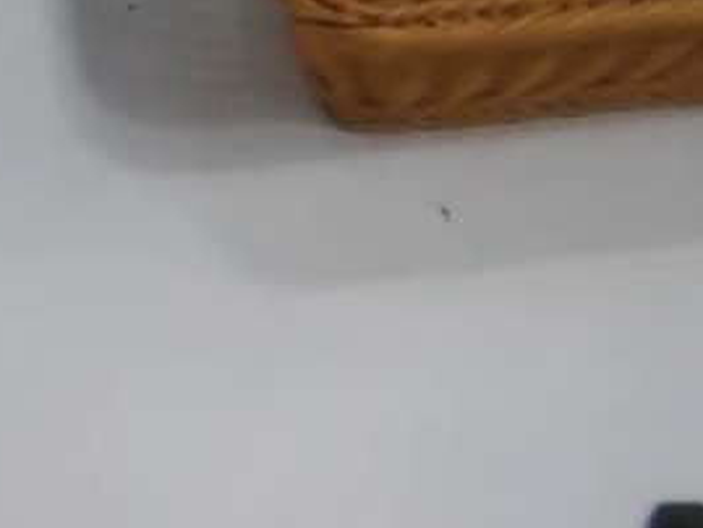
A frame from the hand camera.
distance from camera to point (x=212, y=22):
0.470 m
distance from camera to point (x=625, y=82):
0.438 m
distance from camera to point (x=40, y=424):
0.366 m
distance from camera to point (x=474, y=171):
0.441 m
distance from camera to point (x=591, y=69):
0.423 m
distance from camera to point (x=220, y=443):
0.369 m
